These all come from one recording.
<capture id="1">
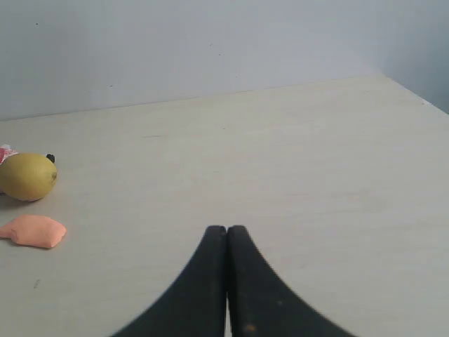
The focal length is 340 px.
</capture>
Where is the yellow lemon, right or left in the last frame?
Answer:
left
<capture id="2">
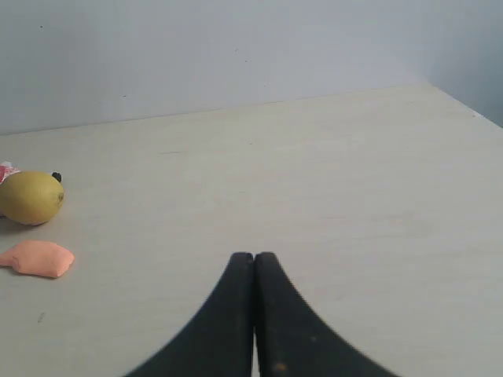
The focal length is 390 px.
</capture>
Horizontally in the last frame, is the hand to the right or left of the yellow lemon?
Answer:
right
